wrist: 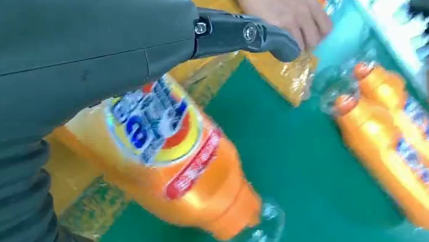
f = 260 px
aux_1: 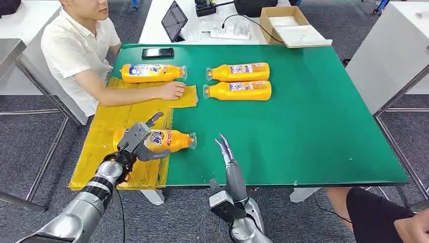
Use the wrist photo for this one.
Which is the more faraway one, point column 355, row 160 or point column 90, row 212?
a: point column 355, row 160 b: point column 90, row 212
a
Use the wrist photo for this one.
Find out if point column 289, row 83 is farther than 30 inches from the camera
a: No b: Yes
a
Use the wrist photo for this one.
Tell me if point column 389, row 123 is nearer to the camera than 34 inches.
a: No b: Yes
b
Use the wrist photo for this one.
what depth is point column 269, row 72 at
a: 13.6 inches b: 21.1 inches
a
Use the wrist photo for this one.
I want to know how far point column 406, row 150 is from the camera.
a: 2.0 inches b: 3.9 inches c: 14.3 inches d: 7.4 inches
c
